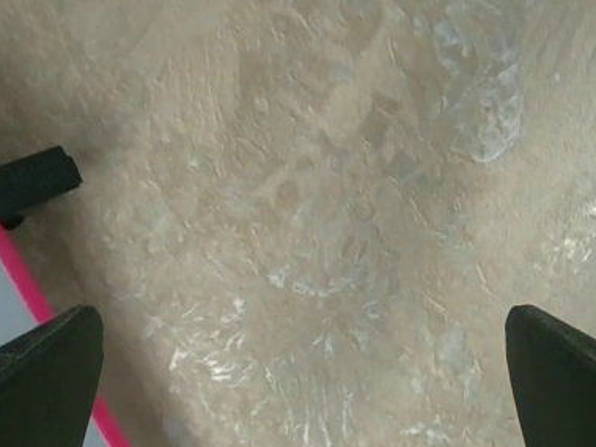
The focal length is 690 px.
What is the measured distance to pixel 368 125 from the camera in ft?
0.664

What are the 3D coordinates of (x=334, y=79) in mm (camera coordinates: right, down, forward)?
(11, -42, 201)

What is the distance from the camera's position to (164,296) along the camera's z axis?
0.222m

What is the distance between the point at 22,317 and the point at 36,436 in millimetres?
83

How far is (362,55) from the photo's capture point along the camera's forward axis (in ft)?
0.651

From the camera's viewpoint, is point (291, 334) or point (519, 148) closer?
point (519, 148)

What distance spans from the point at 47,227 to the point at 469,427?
0.151m

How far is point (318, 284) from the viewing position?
21.5 cm

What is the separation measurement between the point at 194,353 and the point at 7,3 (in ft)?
0.399

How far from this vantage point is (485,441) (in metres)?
0.220

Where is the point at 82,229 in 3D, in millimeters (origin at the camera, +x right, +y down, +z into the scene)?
(-69, 2, 220)

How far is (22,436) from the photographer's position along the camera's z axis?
0.108 m

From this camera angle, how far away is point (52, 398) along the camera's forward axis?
0.120 metres

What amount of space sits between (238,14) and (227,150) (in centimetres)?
3.9

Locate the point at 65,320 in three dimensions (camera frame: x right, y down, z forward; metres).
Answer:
(-0.045, 0.019, 0.131)

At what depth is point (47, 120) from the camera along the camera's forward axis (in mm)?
213

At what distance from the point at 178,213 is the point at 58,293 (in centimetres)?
5.0

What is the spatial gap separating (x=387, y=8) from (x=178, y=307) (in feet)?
0.368

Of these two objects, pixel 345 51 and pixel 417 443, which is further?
pixel 417 443

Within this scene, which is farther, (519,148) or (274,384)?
(274,384)

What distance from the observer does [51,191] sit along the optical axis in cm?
20.1
